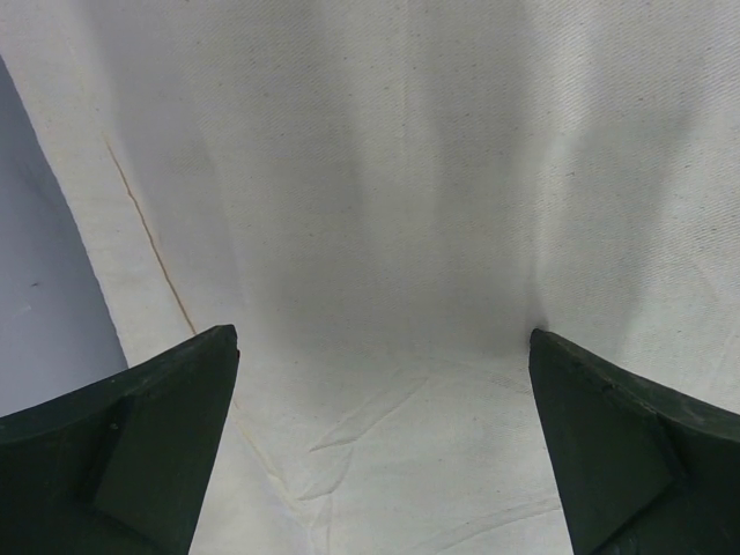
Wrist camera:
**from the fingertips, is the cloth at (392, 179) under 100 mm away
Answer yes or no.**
yes

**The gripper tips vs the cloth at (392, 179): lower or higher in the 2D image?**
lower

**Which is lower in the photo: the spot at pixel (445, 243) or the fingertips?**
the fingertips

